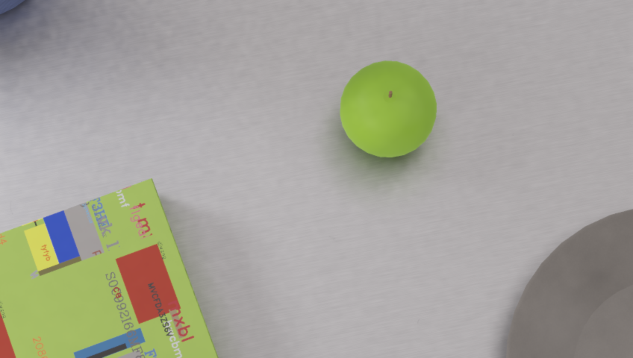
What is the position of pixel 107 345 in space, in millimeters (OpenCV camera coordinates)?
(-151, 120, 1336)

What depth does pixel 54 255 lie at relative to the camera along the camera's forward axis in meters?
1.35

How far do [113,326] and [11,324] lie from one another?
7.3cm

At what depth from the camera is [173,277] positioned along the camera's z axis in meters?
1.35

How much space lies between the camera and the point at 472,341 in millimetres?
1388

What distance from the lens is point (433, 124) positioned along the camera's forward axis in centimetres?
139.0

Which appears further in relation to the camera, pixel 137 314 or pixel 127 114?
pixel 127 114

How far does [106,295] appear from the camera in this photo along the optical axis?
1.34 metres

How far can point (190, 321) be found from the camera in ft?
4.40

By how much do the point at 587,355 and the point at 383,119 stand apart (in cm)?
23.3

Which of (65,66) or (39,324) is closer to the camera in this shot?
(39,324)

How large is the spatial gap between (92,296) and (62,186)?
112 millimetres

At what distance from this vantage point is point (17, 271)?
4.426 ft

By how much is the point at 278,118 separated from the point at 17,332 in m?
0.26

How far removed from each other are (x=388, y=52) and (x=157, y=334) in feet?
0.95

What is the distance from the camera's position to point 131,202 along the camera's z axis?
4.469 feet

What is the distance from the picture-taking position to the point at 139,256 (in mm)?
1352

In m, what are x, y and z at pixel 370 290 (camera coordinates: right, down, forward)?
(0.041, 0.084, 1.398)

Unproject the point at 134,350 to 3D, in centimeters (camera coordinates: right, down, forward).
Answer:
(-13.1, 12.3, 133.5)

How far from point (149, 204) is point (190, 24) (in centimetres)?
16.7
